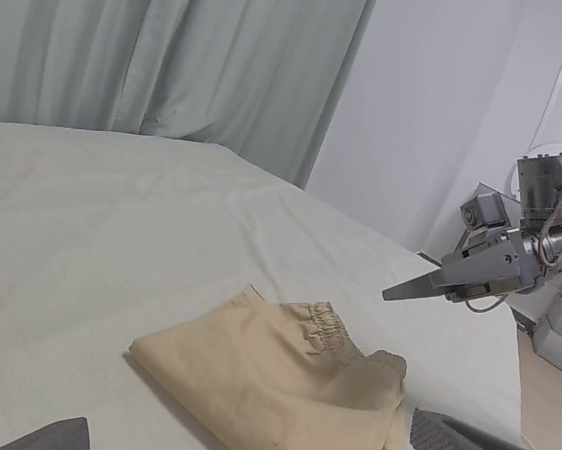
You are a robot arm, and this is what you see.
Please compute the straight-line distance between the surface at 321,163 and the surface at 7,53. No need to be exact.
1.9m

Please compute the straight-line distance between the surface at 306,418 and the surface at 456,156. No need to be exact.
2.3m

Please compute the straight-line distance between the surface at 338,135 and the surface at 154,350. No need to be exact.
2.1m

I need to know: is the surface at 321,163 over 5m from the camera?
no

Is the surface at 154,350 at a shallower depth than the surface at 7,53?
yes

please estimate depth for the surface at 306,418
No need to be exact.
0.3m

